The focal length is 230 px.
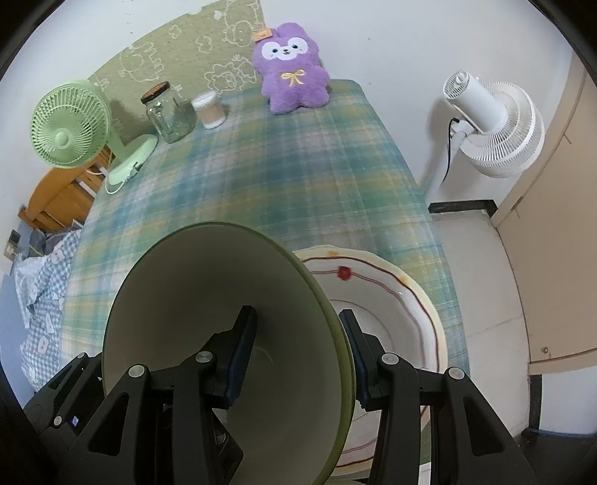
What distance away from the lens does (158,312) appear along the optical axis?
0.349 ft

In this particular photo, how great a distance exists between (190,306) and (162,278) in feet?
0.073

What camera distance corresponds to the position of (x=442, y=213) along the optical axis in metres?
1.041

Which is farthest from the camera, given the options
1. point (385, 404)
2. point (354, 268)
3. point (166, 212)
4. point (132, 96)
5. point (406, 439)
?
point (132, 96)

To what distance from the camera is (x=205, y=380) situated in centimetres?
6.4

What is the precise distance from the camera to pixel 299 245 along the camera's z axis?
0.858 feet

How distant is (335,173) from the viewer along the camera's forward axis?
30.7cm

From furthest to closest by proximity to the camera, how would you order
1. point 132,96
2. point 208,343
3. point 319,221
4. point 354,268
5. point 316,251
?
point 132,96
point 319,221
point 316,251
point 354,268
point 208,343

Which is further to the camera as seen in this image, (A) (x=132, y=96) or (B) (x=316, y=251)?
(A) (x=132, y=96)

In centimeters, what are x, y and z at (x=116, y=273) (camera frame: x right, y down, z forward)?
(-30.4, 4.6, 29.5)

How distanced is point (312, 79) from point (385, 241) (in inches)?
13.12

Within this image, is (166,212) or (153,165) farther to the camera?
(153,165)

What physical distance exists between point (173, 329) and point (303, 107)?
44.6 cm

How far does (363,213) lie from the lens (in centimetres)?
26.9

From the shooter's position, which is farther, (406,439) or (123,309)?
(123,309)

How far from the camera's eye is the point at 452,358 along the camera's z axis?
0.570 feet

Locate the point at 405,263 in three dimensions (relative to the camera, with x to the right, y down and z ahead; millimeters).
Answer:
(116, 22, 231)

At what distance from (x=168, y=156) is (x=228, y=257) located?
44.9 cm

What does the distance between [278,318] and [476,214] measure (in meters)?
1.362

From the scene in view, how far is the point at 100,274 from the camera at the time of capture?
0.302m

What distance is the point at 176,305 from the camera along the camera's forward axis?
0.111 meters

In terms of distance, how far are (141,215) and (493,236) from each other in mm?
1464

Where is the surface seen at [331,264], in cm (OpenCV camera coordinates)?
(2.7, 1.9, 19.0)
